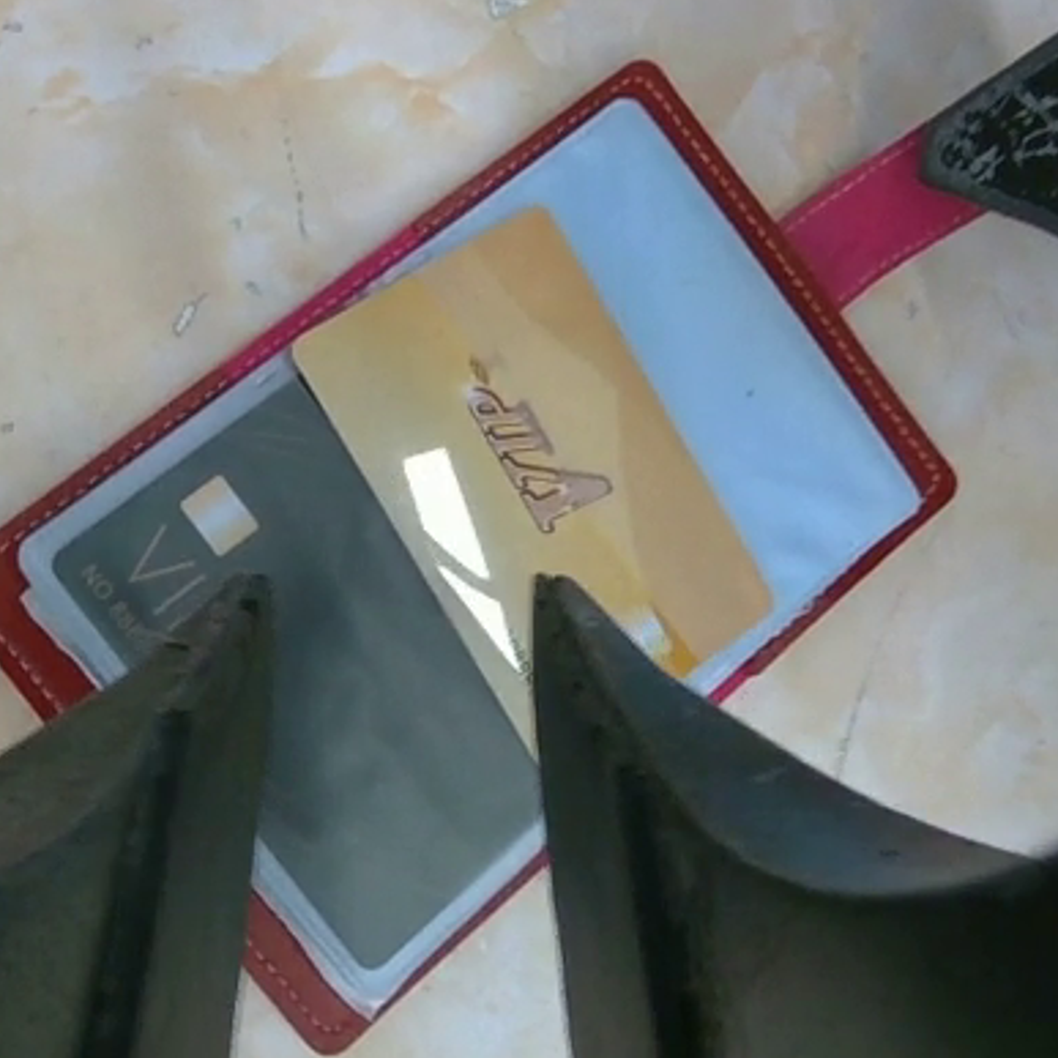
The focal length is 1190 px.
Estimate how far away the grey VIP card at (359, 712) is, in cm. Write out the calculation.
True span ~ 8.6 cm
Edges: (169, 467), (485, 873)
Span in pixels = sqrt((485 - 169)**2 + (873 - 467)**2) = 514 px
Distance = focal length * true span / span in pixels = 1190 * 8.6 / 514 = 19.9 cm
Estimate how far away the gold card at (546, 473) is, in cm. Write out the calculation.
True span ~ 5.2 cm
Edges: (414, 551), (660, 407)
Span in pixels = sqrt((660 - 414)**2 + (551 - 407)**2) = 285 px
Distance = focal length * true span / span in pixels = 1190 * 5.2 / 285 = 21.7 cm
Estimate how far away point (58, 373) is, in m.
0.200
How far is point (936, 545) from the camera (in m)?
0.234
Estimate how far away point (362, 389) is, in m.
0.199
